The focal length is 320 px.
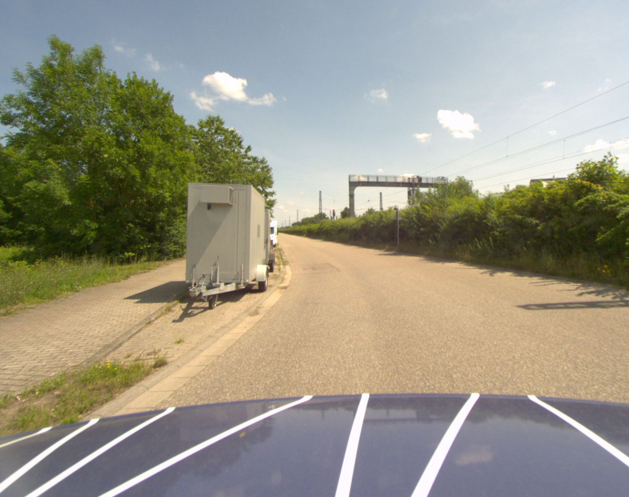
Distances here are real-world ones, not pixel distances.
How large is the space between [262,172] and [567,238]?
24.7m

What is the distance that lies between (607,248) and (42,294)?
45.2 ft

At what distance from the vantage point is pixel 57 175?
14103 mm

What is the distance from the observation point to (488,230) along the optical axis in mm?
12725

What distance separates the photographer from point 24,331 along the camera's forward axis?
6.34 metres

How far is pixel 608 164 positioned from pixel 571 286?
386 cm

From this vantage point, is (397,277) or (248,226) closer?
(248,226)

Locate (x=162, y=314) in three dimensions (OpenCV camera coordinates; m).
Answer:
(-2.98, 1.31, 7.25)

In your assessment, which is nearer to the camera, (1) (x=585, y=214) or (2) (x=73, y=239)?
(1) (x=585, y=214)

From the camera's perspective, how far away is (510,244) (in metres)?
10.9

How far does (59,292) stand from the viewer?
913 centimetres

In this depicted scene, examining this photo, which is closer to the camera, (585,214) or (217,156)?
(585,214)

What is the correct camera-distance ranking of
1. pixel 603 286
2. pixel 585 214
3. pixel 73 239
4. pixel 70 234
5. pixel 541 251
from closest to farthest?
pixel 603 286
pixel 585 214
pixel 541 251
pixel 70 234
pixel 73 239

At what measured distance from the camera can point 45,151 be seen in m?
14.3

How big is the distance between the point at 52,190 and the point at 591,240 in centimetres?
1787

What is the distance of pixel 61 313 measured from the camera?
7.54m

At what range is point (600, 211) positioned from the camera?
7533 millimetres

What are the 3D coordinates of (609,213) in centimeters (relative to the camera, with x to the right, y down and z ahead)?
(793, -92, 750)

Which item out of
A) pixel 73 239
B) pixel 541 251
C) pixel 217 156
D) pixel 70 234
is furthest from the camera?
pixel 217 156

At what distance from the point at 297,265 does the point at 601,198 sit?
1264 centimetres

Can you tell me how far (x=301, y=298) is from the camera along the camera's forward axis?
8617mm

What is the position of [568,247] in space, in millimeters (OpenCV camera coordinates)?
(7464, -17, 8428)

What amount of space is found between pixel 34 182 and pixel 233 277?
11.4m
